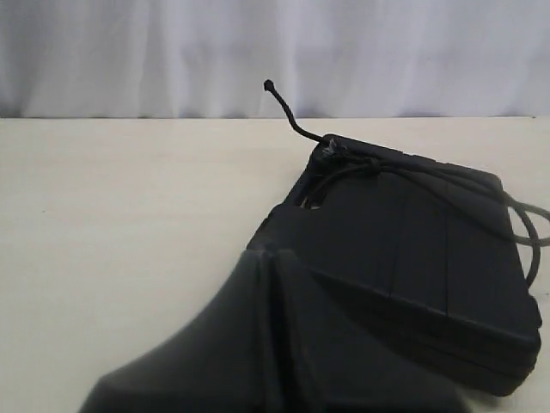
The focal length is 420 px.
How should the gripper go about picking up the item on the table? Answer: Grip its boxy body firmly and keep the loose cord from snagging.
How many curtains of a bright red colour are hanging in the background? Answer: None; the fabric there is whitish.
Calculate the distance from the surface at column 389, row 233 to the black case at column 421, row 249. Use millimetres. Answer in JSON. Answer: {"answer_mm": 28}
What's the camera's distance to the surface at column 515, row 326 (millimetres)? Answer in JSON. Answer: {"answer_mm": 286}
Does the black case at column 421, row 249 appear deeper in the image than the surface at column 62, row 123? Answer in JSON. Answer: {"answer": false}
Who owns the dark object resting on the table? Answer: The photo can't tell me that.
